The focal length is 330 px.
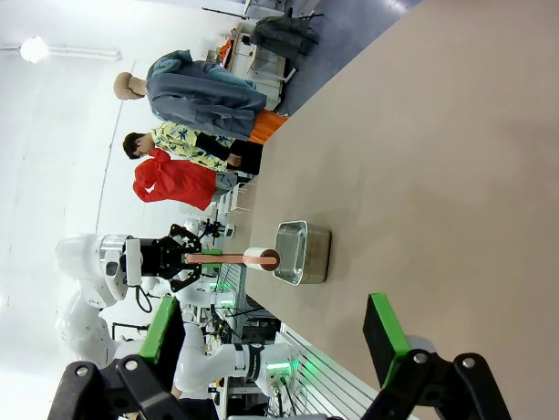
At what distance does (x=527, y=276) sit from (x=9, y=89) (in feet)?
18.584

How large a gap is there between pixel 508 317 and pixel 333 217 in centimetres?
41.4

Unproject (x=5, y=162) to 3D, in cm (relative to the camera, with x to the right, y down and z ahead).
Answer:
(-387.0, -69.1, 351.4)

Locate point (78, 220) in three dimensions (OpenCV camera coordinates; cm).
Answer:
(-270.0, 12.8, 390.4)

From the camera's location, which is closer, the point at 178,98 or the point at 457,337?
the point at 457,337

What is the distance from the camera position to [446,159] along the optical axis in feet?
1.208

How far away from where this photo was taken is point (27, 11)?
2816mm

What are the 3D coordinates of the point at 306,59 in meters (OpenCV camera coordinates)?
(0.293, -1.612, 3.312)

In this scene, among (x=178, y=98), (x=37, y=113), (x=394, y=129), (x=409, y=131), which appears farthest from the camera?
(x=37, y=113)

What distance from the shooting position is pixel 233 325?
2.001 meters

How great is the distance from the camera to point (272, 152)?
1146 millimetres

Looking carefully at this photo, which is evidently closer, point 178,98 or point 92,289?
point 92,289

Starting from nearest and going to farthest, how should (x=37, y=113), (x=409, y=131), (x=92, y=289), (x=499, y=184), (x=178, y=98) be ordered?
(x=499, y=184)
(x=409, y=131)
(x=92, y=289)
(x=178, y=98)
(x=37, y=113)

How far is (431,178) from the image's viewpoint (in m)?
0.392

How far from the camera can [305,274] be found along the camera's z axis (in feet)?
1.947

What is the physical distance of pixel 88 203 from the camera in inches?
155.97

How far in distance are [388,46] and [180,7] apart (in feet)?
13.131

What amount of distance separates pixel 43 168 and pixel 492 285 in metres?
4.935

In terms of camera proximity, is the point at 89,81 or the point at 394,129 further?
the point at 89,81

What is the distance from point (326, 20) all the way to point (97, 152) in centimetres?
332.1

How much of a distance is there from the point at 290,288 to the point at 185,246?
0.293 m

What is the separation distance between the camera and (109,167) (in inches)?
159.79

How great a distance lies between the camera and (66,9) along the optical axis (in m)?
3.046
